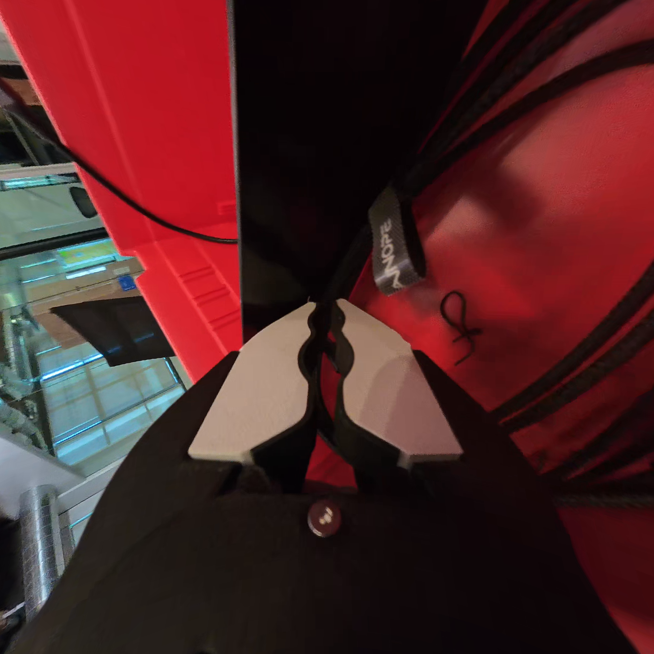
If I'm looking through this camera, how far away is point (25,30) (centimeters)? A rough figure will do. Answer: 11
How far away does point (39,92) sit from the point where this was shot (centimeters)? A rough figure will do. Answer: 13
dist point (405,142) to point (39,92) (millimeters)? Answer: 173
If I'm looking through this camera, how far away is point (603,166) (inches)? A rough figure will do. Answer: 3
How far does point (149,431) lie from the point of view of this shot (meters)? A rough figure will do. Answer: 0.07
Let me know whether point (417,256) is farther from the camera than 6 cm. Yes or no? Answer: Yes
